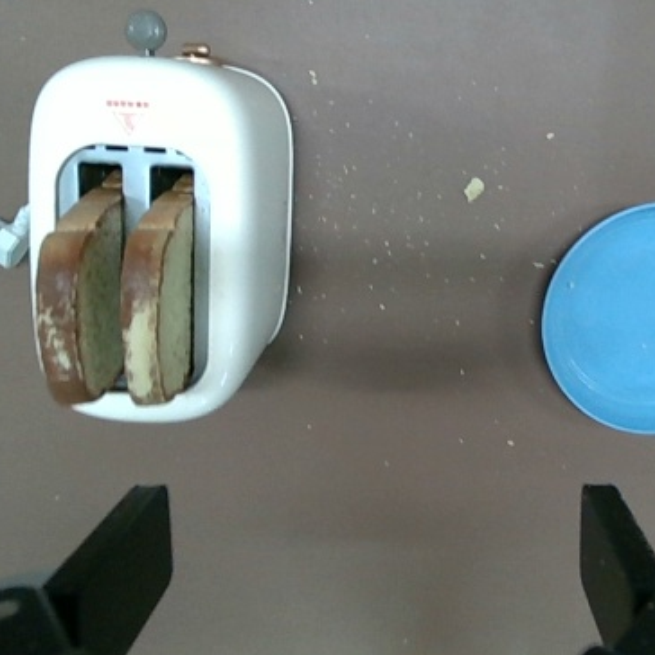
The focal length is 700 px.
<question>Q: lateral offset of the slice at (78, 274) from the end effector's fingertips. (in centimeters)</question>
<answer>16.0 left</answer>
<question>In camera terms, does the TCP go up or down to point at the slice at (78, 274)?</question>
<answer>up</answer>
